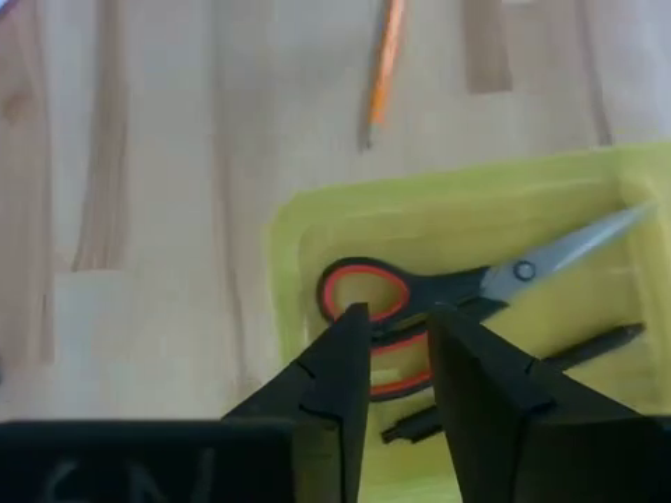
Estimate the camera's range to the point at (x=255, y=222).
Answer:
255 millimetres
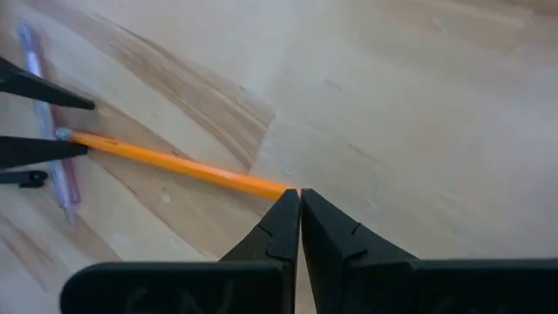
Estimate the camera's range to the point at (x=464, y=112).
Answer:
91 millimetres
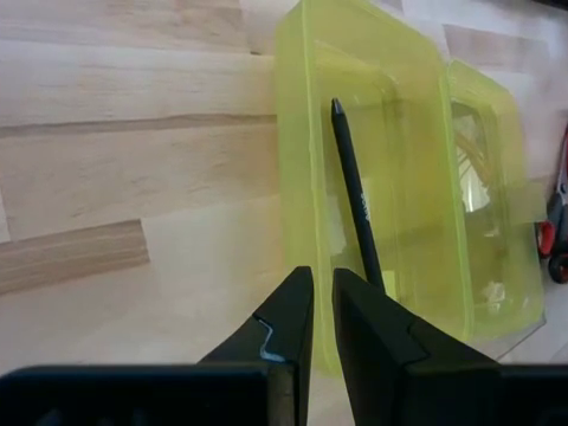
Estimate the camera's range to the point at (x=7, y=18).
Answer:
168 millimetres
